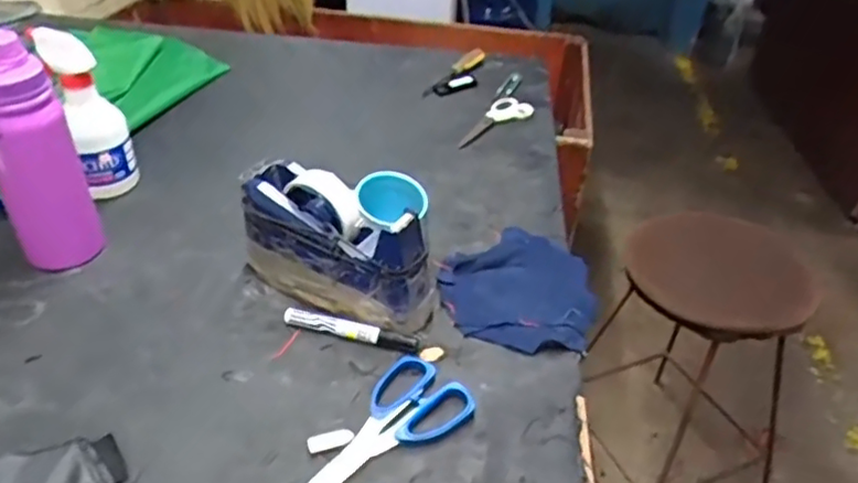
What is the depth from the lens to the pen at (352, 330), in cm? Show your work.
Edges: (283, 314), (420, 346)
Physical span parallel to the image plane ≈ 13.4 cm
Span in the image = √((420 − 283)² + (346 − 314)²) = 141 px
Focal length ≈ 660 px
Depth = focal length × physical span / span in the image = 660 × 13.4 / 141 = 62.7 cm
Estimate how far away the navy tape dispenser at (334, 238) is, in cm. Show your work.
Edges: (242, 208), (434, 286)
Physical span parallel to the image plane ≈ 20.4 cm
Span in the image = √((434 − 242)² + (286 − 208)²) = 207 px
Depth = focal length × physical span / span in the image = 660 × 20.4 / 207 = 65.0 cm
